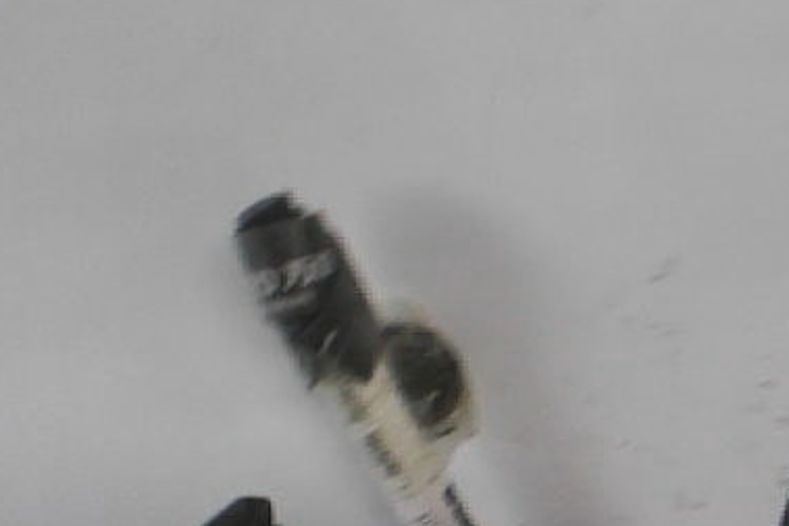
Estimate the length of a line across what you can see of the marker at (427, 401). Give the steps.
Physical size ≈ 3.2 cm
Edge pixels: (363, 443), (466, 376)
Size in the image = √((466 − 363)² + (443 − 376)²) = 123 px
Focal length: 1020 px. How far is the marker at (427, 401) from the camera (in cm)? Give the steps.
Depth = focal length × physical size ÷ size in the image = 1020 × 3.2 ÷ 123 = 26.5 cm
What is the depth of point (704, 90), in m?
0.223
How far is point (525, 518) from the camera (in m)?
0.285
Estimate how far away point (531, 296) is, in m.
0.252
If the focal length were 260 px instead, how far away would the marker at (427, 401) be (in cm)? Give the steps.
Depth = focal length × physical size ÷ size in the image = 260 × 3.2 ÷ 123 = 6.8 cm
